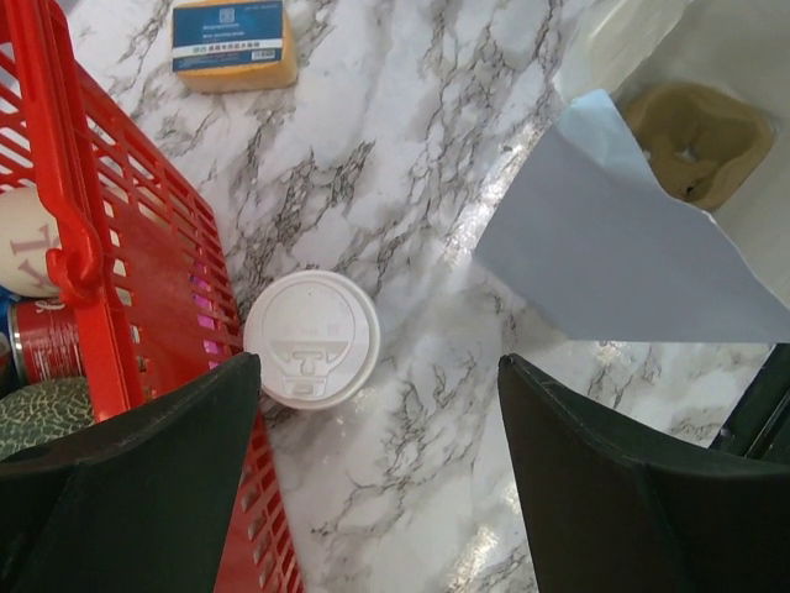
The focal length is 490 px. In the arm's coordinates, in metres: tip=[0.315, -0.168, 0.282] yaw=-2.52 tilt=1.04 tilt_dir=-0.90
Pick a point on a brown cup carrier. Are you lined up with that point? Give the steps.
Brown cup carrier: pixel (704, 141)
Going straight down, the gripper lands at: (417, 374)
Offset right in the picture ≈ 0.233 m
Offset up in the picture ≈ 0.183 m
Picture right, in the arm's axes = (cos(yaw), sin(yaw)) = (cos(-2.52), sin(-2.52)) = (-0.813, -0.582)
Picture up, in the arm's axes = (-sin(yaw), cos(yaw)) = (0.582, -0.813)
Move = offset right * picture right + offset up * picture up = 0.233 * (-0.813, -0.582) + 0.183 * (0.582, -0.813) = (-0.083, -0.284) m
New position = tip + move = (0.315, -0.168) + (-0.083, -0.284) = (0.232, -0.452) m
Distance to move = sqrt((-0.083)^2 + (-0.284)^2) = 0.296 m
Lined up (within 0.02 m)? 0.296 >= 0.02, so no
